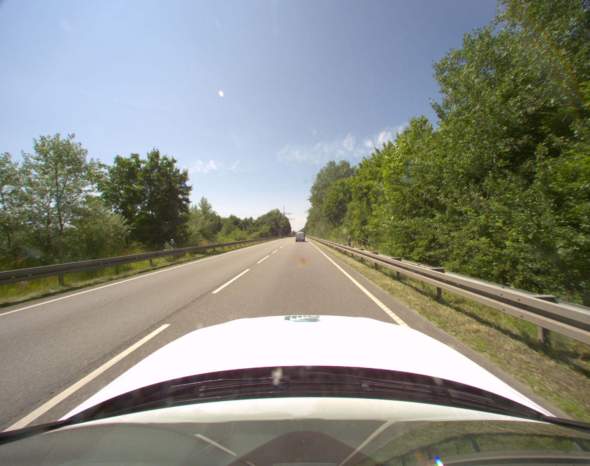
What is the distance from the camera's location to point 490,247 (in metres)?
5.92

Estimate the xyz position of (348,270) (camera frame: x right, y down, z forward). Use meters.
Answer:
(1.97, 1.53, 8.78)

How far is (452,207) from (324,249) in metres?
13.7

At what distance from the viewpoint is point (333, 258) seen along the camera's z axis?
13068 millimetres

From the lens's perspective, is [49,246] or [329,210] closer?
[49,246]

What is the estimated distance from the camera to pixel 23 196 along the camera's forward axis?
975cm

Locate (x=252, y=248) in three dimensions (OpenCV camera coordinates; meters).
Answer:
(-5.25, 1.81, 24.75)

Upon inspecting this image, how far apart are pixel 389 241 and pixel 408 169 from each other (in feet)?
15.3

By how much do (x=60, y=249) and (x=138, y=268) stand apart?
4.09 m

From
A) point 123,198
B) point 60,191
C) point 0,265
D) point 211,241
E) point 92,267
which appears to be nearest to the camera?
point 92,267

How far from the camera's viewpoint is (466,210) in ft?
21.6

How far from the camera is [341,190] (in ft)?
124

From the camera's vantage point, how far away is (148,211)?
18.8 metres

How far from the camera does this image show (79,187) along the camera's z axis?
40.8 feet

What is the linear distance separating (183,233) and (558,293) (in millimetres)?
23663

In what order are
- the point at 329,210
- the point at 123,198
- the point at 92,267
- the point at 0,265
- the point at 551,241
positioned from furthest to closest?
the point at 329,210 → the point at 123,198 → the point at 0,265 → the point at 92,267 → the point at 551,241

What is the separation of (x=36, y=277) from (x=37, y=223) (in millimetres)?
5893

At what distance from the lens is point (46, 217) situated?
9874 mm

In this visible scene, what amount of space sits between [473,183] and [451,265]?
2.59 m

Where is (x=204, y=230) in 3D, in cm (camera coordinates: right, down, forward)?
(-1330, -15, 3096)

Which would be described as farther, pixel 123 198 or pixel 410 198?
pixel 123 198

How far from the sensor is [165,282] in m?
7.29

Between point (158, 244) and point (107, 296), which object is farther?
point (158, 244)
